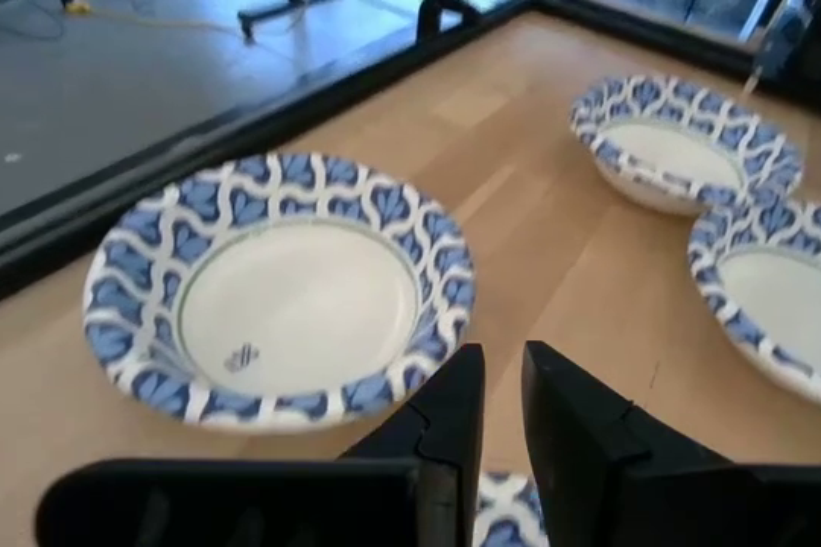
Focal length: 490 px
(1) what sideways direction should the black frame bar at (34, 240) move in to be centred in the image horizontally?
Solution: right
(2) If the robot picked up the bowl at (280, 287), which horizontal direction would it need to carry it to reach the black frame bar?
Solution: left
